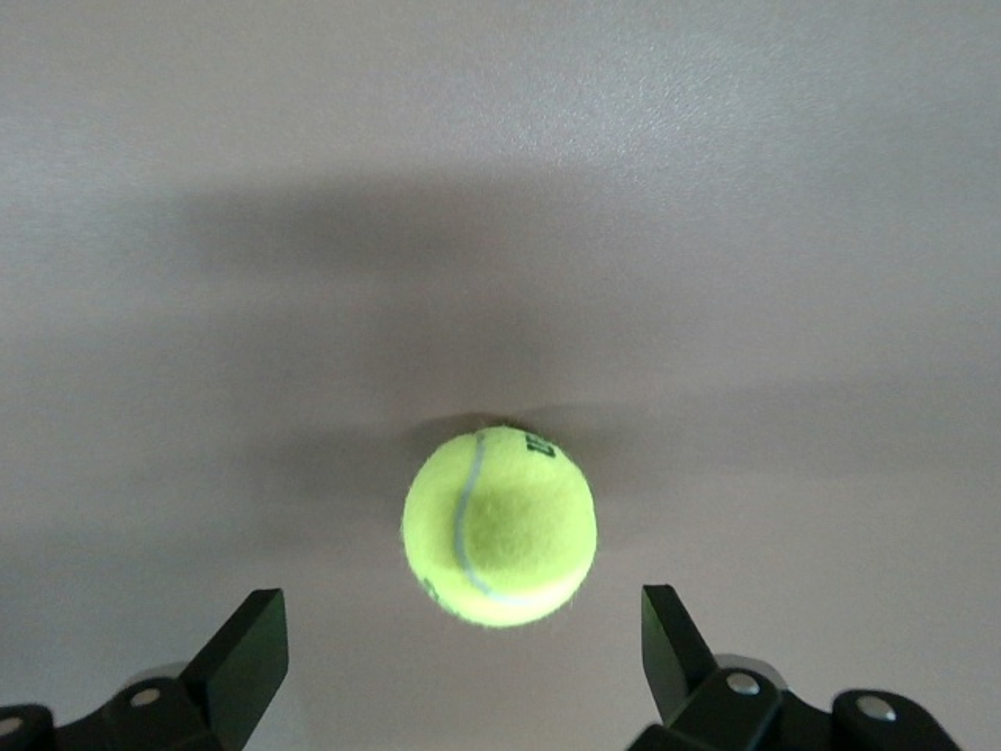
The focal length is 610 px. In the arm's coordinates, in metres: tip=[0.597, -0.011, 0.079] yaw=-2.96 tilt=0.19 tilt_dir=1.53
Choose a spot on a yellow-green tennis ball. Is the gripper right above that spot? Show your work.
Yellow-green tennis ball: at (498, 512)
Going straight down, the gripper lands at: (471, 549)
Gap right in the picture ~ 0.008 m
Gap up in the picture ~ 0.010 m
Picture right, in the arm's axes = (cos(yaw), sin(yaw)) = (cos(-2.96), sin(-2.96)) = (-0.984, -0.181)
Picture up, in the arm's axes = (-sin(yaw), cos(yaw)) = (0.181, -0.984)
Move = gap right * picture right + gap up * picture up = 0.008 * (-0.984, -0.181) + 0.010 * (0.181, -0.984) = (-0.006, -0.011) m
Target = tip + move = (0.597, -0.011) + (-0.006, -0.011) = (0.591, -0.022) m
Distance to move = sqrt((-0.006)**2 + (-0.011)**2) = 0.013 m
Lined up (within 0.02 m)? 0.013 < 0.02, so yes
